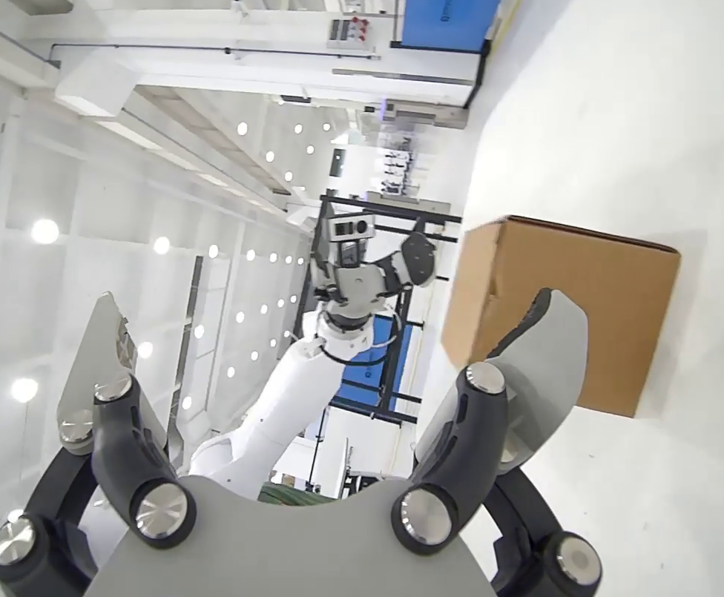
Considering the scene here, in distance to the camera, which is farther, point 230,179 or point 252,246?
point 252,246

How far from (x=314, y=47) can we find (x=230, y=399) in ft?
16.854

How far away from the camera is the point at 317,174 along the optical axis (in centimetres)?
540.5

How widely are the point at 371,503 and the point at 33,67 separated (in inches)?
158.38

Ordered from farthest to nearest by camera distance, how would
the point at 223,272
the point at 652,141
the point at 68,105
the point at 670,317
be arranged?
the point at 223,272 > the point at 68,105 > the point at 652,141 > the point at 670,317

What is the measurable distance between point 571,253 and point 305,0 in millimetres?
5965

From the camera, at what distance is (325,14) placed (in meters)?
2.798

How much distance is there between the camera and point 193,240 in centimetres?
461.5

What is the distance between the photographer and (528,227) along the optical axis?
180mm

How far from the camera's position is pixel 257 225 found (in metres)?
5.653

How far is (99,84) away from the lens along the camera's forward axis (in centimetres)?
272.7

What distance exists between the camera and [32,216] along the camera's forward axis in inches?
108.45

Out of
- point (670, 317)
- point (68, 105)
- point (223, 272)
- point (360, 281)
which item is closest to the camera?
point (670, 317)

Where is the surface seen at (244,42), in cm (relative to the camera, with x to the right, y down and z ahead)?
(-103.8, -223.3, 280.4)

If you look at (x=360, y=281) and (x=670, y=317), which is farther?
(x=360, y=281)

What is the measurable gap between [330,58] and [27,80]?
8.461 ft

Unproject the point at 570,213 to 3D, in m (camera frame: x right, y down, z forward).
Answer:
(0.160, -0.065, 0.294)

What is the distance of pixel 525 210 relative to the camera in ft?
1.291

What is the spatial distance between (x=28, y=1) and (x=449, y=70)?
141.27 inches

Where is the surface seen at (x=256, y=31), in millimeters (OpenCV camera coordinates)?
(-930, -2327, 2802)

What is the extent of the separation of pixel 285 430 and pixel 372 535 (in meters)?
0.503

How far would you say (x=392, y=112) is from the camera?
3277 millimetres

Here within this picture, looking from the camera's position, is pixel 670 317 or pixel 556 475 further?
pixel 556 475
